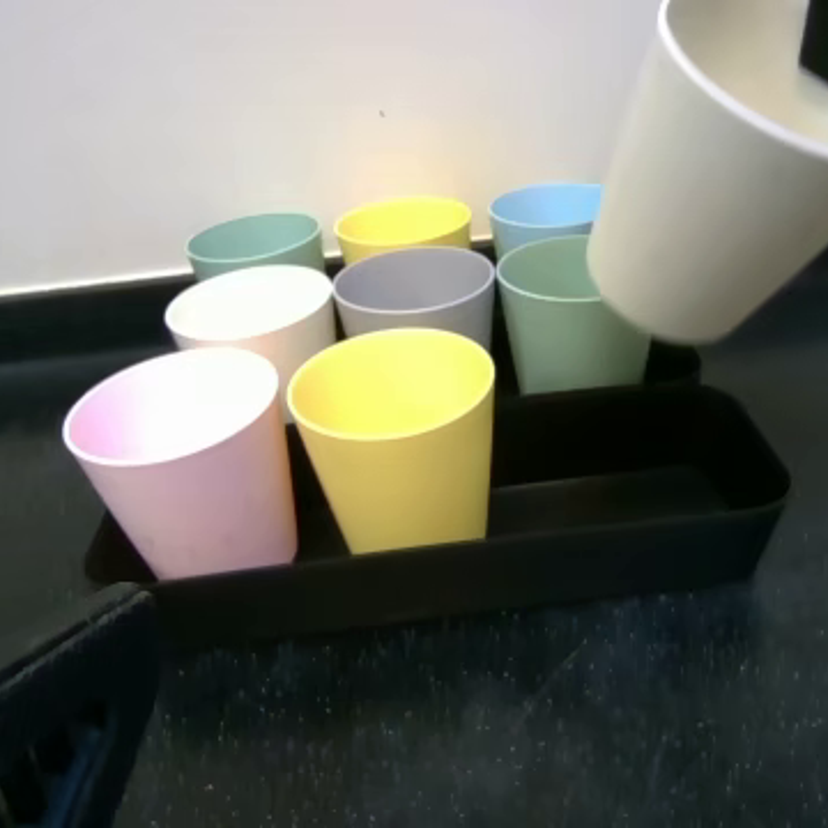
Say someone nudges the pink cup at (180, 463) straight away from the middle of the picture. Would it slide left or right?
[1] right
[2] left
[2] left
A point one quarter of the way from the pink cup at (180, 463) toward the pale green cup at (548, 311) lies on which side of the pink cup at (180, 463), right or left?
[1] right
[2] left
[1] right
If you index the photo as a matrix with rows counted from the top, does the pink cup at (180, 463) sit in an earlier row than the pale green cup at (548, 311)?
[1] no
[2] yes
[1] no
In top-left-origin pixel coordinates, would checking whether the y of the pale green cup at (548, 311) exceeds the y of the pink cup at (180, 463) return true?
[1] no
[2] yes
[1] no
